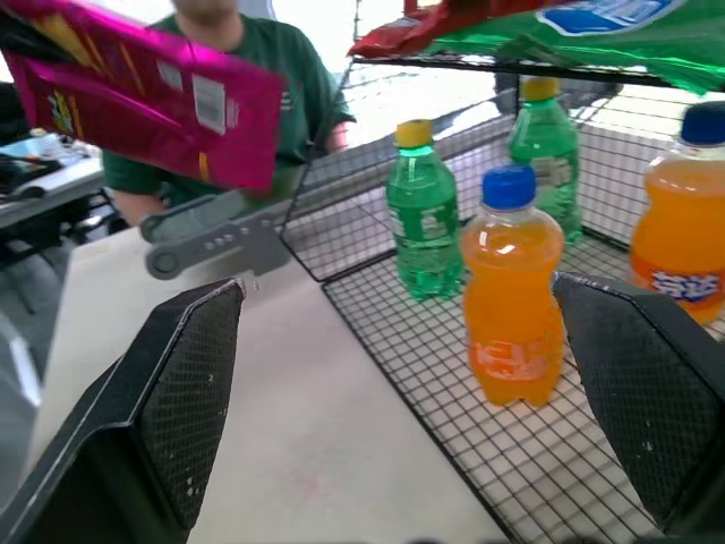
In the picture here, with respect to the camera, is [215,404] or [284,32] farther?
[284,32]

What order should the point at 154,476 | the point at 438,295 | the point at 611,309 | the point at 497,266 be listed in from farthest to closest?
the point at 438,295 > the point at 497,266 > the point at 611,309 > the point at 154,476

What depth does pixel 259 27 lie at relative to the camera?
2.805ft

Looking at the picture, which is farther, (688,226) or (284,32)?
(284,32)

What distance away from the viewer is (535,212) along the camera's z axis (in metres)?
0.25

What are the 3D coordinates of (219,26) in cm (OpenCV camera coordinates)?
(-25.2, -44.8, 81.0)

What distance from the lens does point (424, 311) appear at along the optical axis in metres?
0.40

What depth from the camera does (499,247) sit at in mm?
243

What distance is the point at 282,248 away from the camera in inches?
20.37

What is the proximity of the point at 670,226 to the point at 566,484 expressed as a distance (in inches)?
6.51

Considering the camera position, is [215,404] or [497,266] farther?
[497,266]

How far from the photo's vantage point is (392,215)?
1.233ft

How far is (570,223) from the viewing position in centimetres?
42.0

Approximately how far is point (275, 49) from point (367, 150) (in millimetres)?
409

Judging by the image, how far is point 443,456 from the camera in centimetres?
28.1

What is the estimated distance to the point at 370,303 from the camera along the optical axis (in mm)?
430

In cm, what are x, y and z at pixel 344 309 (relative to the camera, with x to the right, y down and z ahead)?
(-1.1, 3.7, 42.9)

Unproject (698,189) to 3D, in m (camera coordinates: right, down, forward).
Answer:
(0.197, -0.047, 0.254)

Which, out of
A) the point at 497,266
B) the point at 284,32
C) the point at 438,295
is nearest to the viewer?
the point at 497,266

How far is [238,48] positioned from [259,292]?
0.59m

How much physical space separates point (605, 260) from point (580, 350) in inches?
13.88

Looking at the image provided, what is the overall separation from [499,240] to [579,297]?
0.15 meters

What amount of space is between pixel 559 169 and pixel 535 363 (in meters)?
0.20
